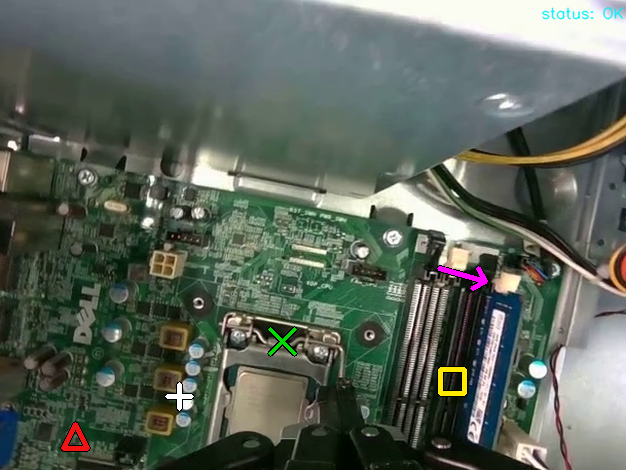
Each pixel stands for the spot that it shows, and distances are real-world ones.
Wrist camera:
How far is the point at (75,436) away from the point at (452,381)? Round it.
17 cm

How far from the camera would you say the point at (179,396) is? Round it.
17 cm

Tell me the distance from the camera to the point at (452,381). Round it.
17 cm

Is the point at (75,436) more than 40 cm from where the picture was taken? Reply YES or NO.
NO

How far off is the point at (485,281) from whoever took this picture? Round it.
17 cm

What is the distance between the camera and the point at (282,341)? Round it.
17 cm

